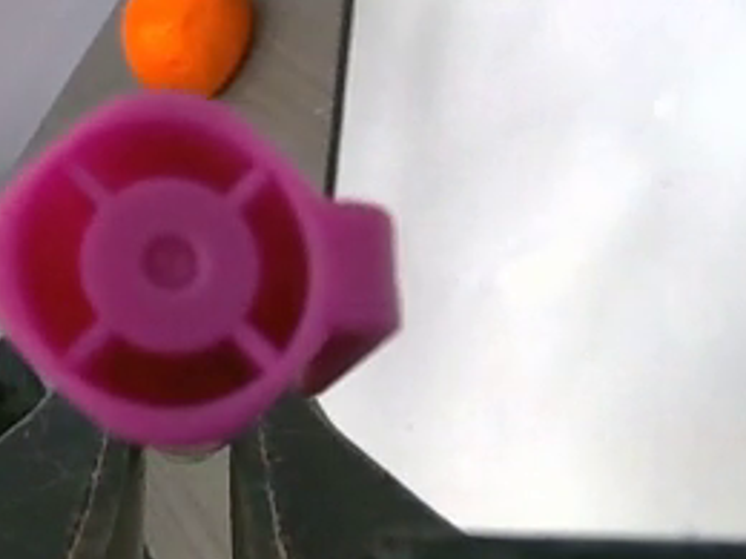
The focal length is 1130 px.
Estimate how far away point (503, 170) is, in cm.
30.3
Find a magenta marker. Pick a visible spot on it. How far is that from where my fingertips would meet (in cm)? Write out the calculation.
Where the fingertips would meet: at (189, 349), depth ≈ 14.9 cm
Magenta marker: at (164, 265), depth ≈ 6.9 cm
Ahead = object depth − fingertip depth = 6.9 − 14.9 = -8.0 cm
Right of the fingertips ≈ 0.0 cm
Down from the fingertips ≈ -1.5 cm
Straight-line distance = √(ahead² + right² + down²) = √((-8.0)² + 0.0² + (-1.5)²) = 8.1 cm
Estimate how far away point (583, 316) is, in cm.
28.1
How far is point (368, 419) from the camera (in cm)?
39.3
